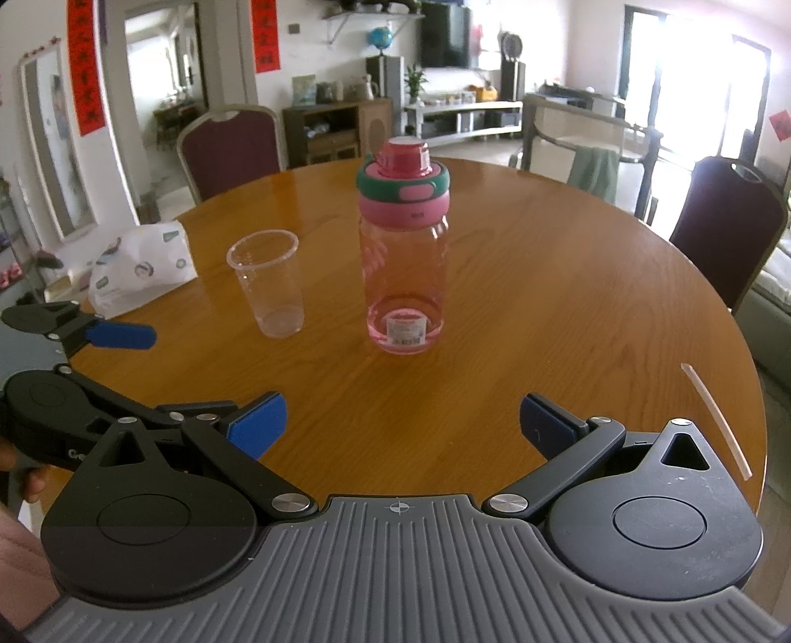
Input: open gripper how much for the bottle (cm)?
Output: 6.5 cm
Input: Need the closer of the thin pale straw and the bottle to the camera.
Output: the bottle
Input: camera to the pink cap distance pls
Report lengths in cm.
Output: 22.3 cm
